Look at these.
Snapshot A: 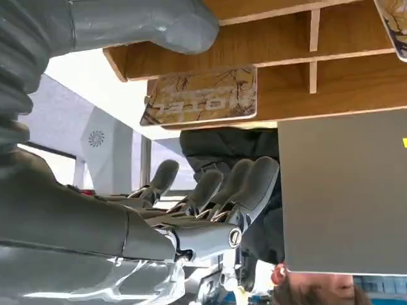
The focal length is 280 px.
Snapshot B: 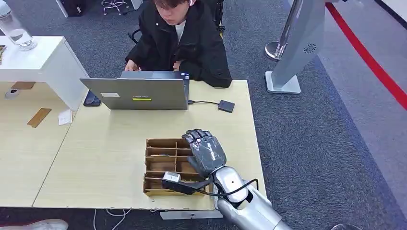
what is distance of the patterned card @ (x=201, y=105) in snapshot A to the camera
0.131 meters.
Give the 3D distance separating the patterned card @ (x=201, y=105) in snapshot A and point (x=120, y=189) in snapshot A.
1.281 meters.
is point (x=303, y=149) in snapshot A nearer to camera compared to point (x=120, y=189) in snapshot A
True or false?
True.
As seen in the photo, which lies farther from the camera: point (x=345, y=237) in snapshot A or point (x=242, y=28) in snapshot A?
Point (x=345, y=237) in snapshot A.
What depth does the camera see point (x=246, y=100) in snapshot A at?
0.126 meters.
